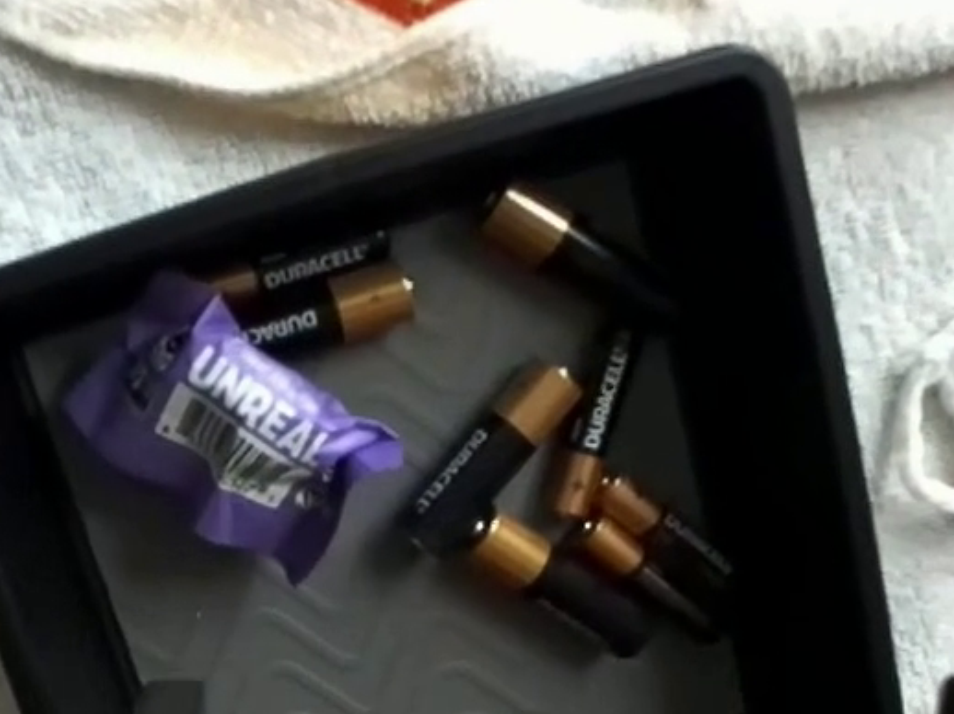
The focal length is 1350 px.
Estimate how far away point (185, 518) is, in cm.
28.8
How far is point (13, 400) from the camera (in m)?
0.282
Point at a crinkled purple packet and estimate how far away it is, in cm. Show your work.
Location: (205, 416)
Edges: (120, 346), (337, 517)
Span in the image = sqrt((337 - 120)^2 + (517 - 346)^2) = 276 px
Actual span ≈ 5.6 cm
Distance from the camera = focal length * actual span / span in the image = 1350 * 5.6 / 276 = 27.4 cm
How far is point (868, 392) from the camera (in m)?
0.315
